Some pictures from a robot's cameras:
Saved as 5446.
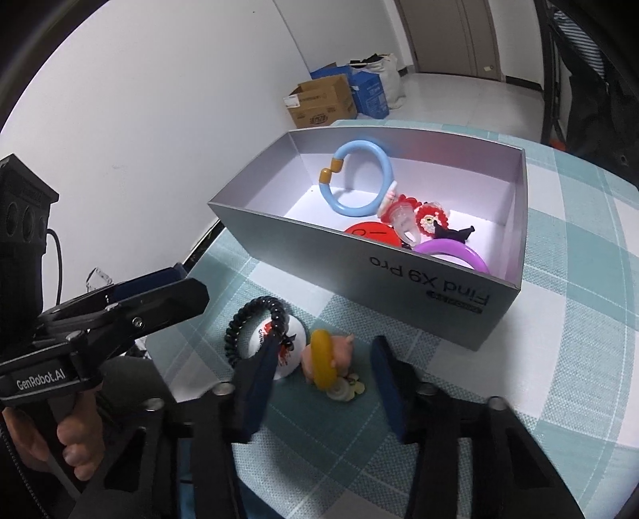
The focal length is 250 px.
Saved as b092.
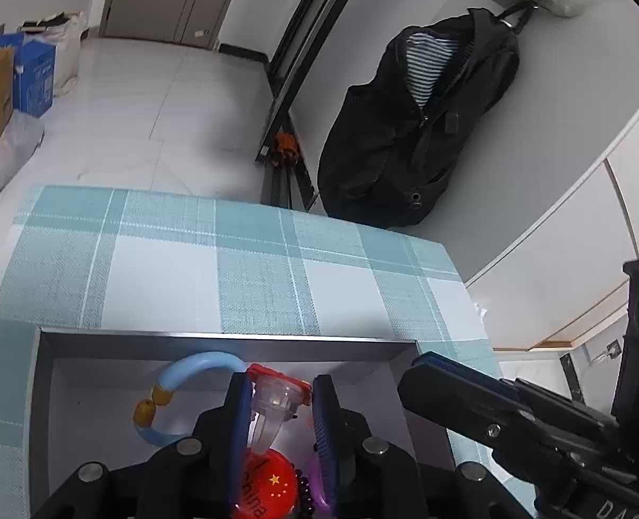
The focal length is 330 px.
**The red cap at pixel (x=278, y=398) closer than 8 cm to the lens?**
no

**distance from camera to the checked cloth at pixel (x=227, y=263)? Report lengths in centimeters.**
22.8

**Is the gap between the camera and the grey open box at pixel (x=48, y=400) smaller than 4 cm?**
no

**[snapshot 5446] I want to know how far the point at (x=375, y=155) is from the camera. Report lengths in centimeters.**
15.5

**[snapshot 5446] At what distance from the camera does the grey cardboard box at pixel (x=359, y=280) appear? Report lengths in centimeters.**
11.7

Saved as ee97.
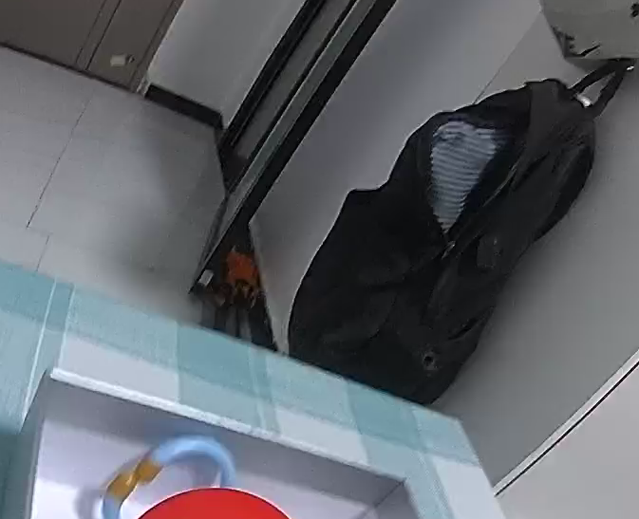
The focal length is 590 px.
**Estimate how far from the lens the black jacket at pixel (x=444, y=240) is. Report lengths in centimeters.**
63.3

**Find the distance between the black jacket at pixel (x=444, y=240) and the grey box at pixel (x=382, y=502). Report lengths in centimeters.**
39.5

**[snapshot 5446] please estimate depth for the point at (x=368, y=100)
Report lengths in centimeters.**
101.4

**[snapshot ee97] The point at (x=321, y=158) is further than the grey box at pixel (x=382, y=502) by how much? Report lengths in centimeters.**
110.7

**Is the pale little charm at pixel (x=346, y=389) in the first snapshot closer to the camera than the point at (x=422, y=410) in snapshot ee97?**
yes

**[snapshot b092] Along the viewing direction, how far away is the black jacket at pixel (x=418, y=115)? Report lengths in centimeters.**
44.2

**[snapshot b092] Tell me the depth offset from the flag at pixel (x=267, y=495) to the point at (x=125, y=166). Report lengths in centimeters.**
70.4

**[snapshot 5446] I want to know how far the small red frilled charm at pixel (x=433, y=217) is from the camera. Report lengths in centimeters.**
14.0

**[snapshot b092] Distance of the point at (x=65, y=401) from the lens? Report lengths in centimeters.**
10.7

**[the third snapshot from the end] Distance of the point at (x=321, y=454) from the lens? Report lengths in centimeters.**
10.2

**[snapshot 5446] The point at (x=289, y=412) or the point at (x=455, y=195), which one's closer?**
point at (x=289, y=412)

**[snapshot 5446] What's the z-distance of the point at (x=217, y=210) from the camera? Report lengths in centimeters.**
15.5

